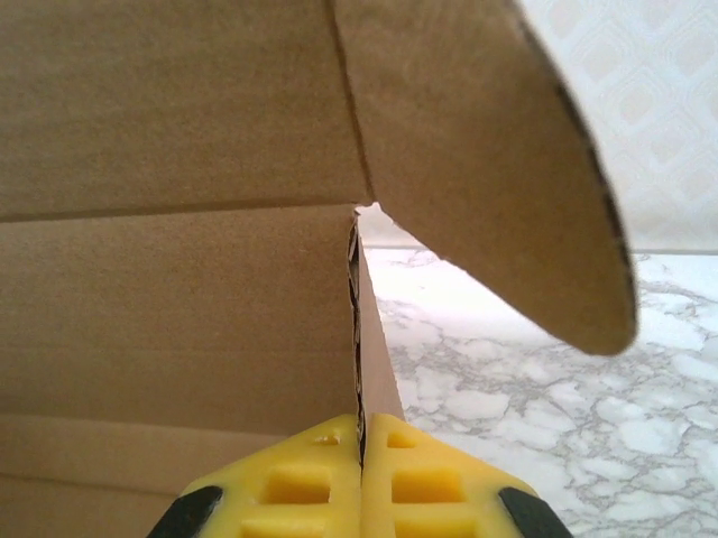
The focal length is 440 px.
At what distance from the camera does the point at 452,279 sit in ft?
1.287

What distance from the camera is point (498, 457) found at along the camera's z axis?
245 millimetres

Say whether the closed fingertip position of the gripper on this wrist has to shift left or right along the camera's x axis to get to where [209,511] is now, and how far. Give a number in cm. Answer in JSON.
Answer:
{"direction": "left", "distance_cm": 2.0}

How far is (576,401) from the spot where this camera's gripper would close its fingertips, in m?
0.227

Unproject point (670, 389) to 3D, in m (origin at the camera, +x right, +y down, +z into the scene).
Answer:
(0.193, 0.072, 0.270)

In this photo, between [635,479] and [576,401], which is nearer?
[635,479]

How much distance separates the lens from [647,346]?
30.2 cm

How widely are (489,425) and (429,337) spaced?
85 millimetres

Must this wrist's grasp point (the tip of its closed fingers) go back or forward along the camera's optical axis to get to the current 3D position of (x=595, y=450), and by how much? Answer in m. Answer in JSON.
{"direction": "forward", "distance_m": 0.150}

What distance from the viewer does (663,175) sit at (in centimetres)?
38.6

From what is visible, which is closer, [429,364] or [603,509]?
[603,509]

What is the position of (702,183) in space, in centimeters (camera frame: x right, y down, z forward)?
(30.2, -7.9, 38.4)

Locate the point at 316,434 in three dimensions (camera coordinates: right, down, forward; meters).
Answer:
(-0.008, 0.030, 0.082)

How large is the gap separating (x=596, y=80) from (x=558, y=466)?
29.8 centimetres

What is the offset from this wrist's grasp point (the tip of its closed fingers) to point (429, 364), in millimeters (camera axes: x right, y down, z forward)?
(49, 29, 217)

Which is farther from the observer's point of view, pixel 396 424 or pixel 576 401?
pixel 576 401

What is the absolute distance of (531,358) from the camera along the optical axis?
0.305 m

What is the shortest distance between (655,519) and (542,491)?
0.051 m

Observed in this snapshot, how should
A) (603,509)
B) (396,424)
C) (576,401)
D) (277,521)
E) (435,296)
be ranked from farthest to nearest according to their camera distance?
(435,296) > (576,401) > (603,509) > (396,424) > (277,521)

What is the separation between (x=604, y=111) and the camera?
0.366 metres

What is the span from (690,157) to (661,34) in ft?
0.355

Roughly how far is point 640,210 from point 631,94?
109 mm

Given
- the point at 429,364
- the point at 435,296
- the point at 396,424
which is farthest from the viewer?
the point at 435,296

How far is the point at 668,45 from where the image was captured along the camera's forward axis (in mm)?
332

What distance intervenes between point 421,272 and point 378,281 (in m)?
0.040

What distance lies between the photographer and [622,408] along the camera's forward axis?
263 mm

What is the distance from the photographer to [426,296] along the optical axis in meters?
0.376
